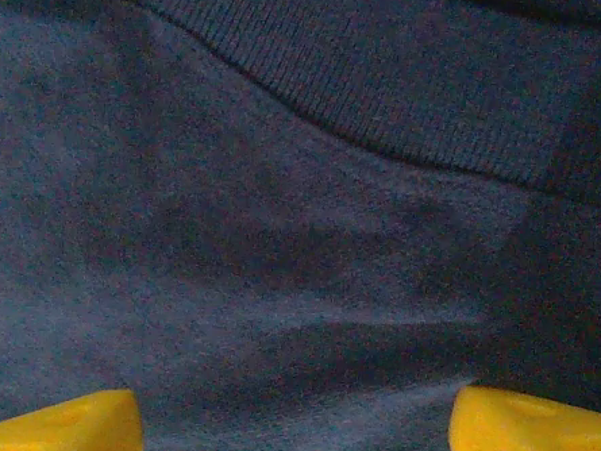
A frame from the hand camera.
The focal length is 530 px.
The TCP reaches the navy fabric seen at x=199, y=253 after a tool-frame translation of 1.8 centimetres left, 2.5 centimetres up and 1.3 centimetres forward.
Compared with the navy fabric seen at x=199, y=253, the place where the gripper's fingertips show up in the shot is lower.
